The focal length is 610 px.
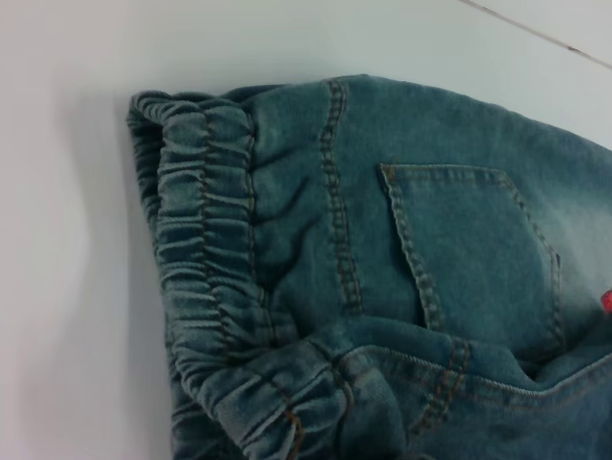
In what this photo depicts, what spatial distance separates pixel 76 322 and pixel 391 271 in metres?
0.13

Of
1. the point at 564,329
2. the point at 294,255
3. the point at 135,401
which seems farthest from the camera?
the point at 564,329

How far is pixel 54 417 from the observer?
0.606 feet

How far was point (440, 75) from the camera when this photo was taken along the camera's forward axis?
0.38 m

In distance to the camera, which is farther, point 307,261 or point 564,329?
point 564,329

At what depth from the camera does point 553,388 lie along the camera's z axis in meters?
0.27

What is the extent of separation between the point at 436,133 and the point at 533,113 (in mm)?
151

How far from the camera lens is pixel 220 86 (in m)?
0.27

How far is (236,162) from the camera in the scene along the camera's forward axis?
0.23m

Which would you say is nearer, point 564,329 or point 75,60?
point 75,60

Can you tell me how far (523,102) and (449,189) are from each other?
15.6 cm

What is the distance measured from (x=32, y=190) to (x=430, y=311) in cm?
16.7

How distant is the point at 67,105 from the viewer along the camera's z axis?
0.23 meters

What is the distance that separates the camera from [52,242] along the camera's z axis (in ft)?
0.67

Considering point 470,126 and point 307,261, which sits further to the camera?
point 470,126

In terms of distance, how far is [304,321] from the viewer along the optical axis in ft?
0.76

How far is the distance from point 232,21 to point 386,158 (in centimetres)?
9.8

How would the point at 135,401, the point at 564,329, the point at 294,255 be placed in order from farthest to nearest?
the point at 564,329, the point at 294,255, the point at 135,401

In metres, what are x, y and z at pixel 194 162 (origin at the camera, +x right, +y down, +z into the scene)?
(-0.041, -0.025, 0.224)

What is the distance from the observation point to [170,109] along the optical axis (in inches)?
8.77

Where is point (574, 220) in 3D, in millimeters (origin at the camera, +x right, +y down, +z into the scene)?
(159, -5, 369)

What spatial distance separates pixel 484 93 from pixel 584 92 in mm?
137

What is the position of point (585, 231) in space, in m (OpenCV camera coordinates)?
(0.168, 0.001, 0.374)
